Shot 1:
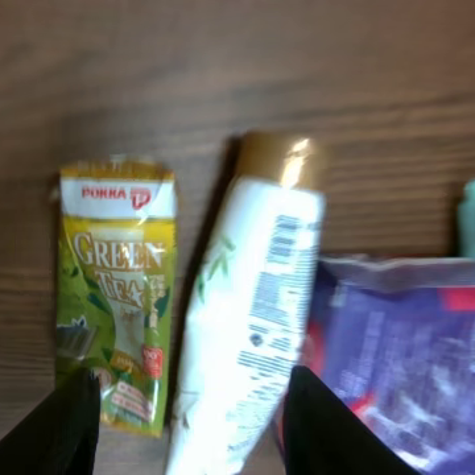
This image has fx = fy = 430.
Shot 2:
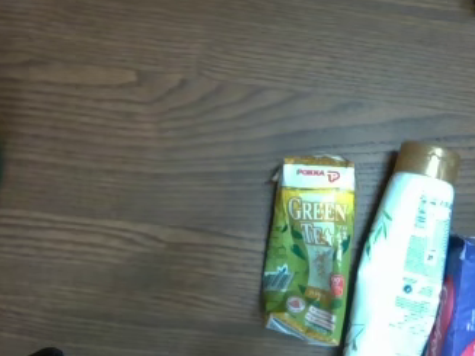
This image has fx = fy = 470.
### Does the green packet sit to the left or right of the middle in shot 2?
right

